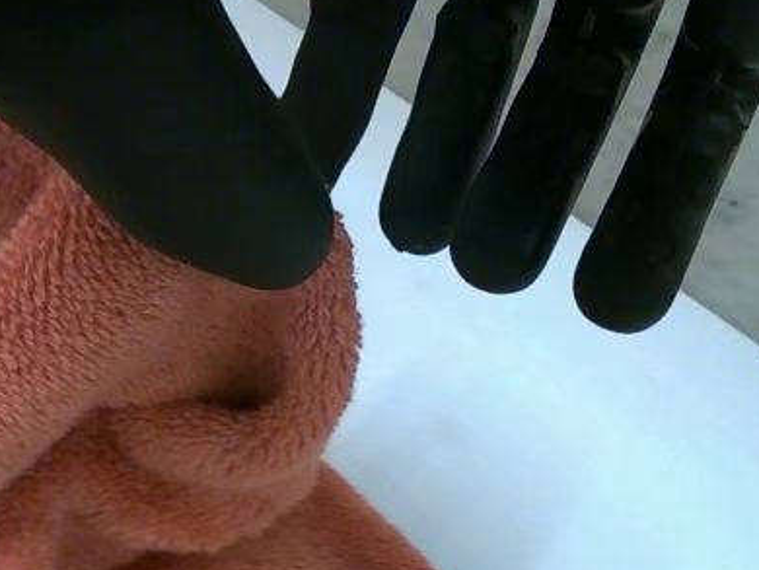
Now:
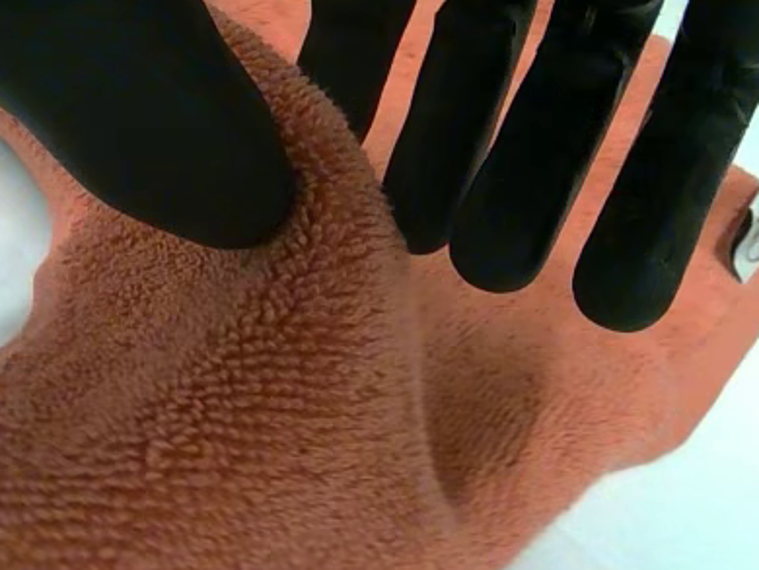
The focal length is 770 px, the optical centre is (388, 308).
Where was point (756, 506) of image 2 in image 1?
out of view
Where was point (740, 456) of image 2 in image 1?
out of view
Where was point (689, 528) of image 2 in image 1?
out of view
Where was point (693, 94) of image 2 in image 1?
on the gripper
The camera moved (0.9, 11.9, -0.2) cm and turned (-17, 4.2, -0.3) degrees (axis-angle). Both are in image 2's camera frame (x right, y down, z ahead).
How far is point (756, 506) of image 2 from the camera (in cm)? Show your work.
Same point in image 1: out of view, so can't triangulate
Depth by eye ≈ 21.8 cm
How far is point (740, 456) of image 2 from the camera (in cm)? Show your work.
Same point in image 1: out of view, so can't triangulate
Depth by eye ≈ 22.8 cm
